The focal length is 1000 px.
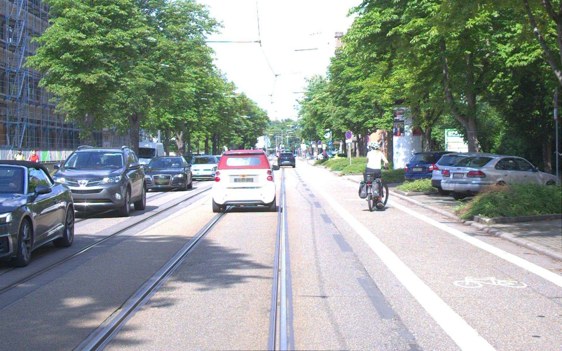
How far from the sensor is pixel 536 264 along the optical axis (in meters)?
13.8

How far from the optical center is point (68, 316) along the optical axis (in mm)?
9234

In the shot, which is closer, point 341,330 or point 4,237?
point 341,330

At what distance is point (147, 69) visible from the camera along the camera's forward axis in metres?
59.5

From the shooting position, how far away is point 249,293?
10613mm

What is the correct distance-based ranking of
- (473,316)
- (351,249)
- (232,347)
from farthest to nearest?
(351,249)
(473,316)
(232,347)

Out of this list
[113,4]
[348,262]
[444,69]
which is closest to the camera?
[348,262]

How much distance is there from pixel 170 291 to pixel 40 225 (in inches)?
134

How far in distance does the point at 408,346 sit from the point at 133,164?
56.1 feet

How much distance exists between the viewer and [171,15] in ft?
206

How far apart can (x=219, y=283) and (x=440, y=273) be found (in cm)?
292

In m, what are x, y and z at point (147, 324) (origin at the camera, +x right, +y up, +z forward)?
(-1.17, -1.35, 8.90)

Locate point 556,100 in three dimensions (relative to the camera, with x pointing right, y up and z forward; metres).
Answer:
(10.10, 2.60, 36.49)

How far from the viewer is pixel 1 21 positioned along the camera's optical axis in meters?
76.3

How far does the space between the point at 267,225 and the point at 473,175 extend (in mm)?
11640

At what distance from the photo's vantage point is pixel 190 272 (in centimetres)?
1257

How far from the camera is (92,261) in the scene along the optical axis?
549 inches

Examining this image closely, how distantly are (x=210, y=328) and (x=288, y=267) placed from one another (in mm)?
4791

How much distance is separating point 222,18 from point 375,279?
50.8 m

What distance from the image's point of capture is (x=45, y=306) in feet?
32.3

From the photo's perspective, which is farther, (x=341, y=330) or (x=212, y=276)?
(x=212, y=276)

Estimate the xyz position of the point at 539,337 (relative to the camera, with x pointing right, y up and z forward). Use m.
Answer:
(2.18, -1.37, 8.37)
